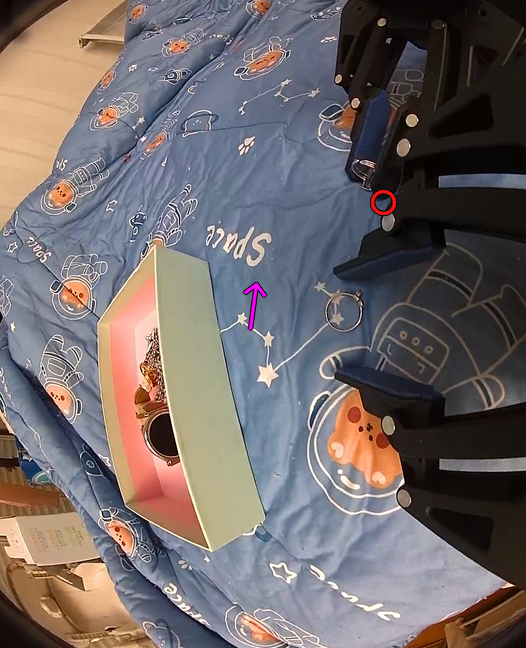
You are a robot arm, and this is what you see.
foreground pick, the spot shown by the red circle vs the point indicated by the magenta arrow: spot shown by the red circle
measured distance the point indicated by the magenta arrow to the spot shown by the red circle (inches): 3.6
